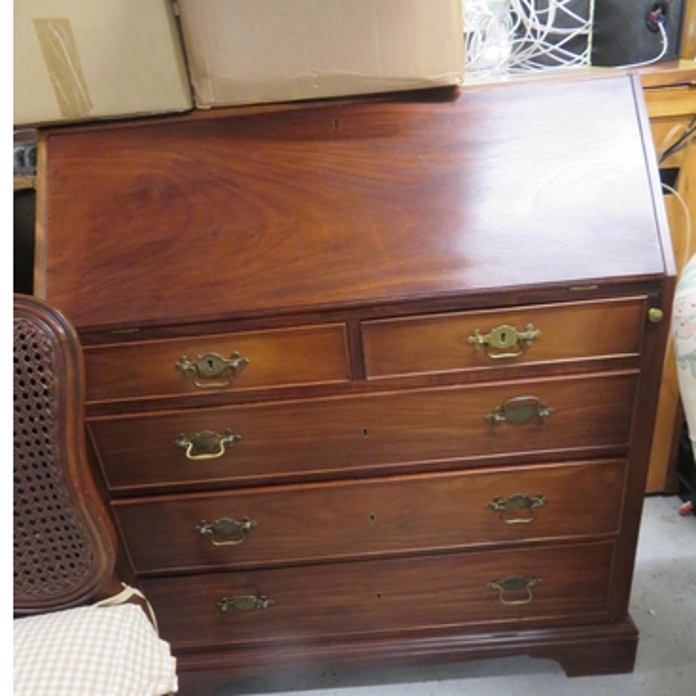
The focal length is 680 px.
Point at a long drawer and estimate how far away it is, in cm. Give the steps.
Location: (365, 432)
Endpoints: (97, 454), (630, 409)
Apparent span = sqrt((630 - 97)^2 + (454 - 409)^2) = 535 px
Physical span: about 84.0 cm
Depth = focal length * physical span / apparent span = 680 * 84.0 / 535 = 106.8 cm
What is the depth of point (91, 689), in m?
0.781
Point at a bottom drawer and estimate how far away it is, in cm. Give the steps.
Location: (386, 598)
Endpoints: (159, 613), (606, 579)
Apparent span = sqrt((606 - 159)^2 + (613 - 579)^2) = 448 px
Physical span: about 80.6 cm
Depth = focal length * physical span / apparent span = 680 * 80.6 / 448 = 122.3 cm
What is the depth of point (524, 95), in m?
1.049
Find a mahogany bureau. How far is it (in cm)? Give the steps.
Location: (371, 367)
Endpoints: (42, 214), (638, 492)
Apparent span = sqrt((638 - 42)^2 + (492 - 214)^2) = 658 px
Physical span: about 100.8 cm
Depth = focal length * physical span / apparent span = 680 * 100.8 / 658 = 104.2 cm
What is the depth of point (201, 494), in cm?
112.1
